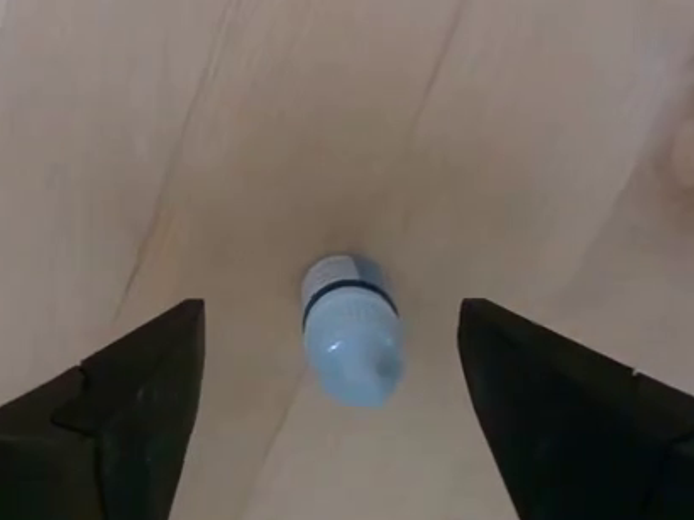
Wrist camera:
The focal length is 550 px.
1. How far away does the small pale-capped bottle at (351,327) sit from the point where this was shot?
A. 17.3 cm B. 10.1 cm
B. 10.1 cm
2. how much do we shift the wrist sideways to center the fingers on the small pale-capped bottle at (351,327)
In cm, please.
0.6 cm right
